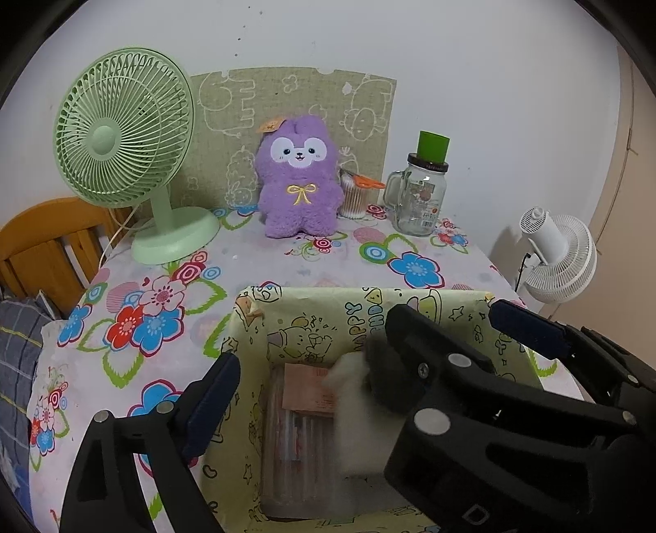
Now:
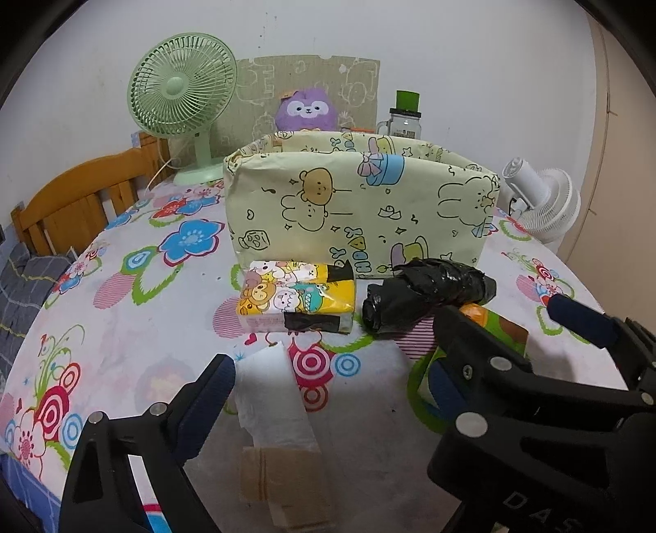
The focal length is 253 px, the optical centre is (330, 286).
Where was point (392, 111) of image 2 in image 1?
[411, 159]
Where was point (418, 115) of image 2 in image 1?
[445, 169]
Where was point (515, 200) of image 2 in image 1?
[529, 255]
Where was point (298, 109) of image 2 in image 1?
[286, 152]
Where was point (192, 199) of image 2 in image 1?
[150, 309]
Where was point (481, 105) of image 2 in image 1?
[506, 141]
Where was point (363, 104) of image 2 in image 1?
[371, 138]
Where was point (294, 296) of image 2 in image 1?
out of view
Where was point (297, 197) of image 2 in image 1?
out of view
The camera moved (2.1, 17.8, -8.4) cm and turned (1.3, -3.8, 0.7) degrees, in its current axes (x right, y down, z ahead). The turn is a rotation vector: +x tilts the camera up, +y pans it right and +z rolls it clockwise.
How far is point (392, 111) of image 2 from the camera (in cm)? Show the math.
Same point in image 1: (411, 159)
Lens distortion: too large to triangulate
Estimated depth ≈ 43.2 cm
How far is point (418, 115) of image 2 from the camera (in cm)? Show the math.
Same point in image 1: (445, 169)
Lens distortion: too large to triangulate
Estimated depth ≈ 42.4 cm
